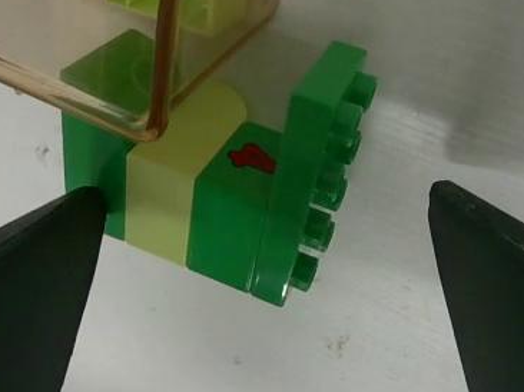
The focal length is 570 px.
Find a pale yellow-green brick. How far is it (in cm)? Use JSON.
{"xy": [165, 168], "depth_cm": 13.5}
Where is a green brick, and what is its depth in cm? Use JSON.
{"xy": [232, 189], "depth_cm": 13.3}
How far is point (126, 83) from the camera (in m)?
0.122
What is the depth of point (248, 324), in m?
0.227
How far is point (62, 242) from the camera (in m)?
0.123
